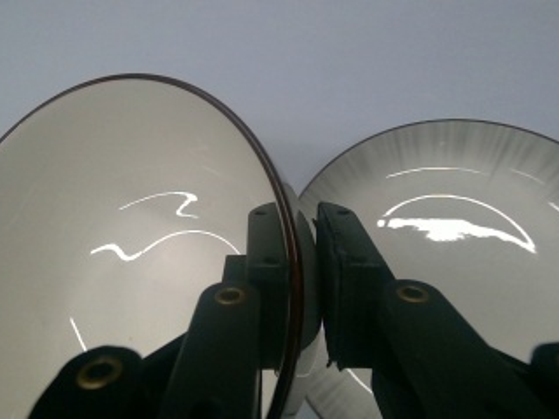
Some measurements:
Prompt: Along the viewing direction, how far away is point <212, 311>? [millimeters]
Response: 63 mm

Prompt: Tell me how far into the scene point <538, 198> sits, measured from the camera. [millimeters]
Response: 198 mm

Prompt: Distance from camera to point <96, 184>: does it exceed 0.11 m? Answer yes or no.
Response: yes

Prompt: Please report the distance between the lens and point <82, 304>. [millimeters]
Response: 162 mm

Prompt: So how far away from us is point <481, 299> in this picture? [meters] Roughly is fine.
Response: 0.21 m

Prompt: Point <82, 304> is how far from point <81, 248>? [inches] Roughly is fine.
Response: 1 in

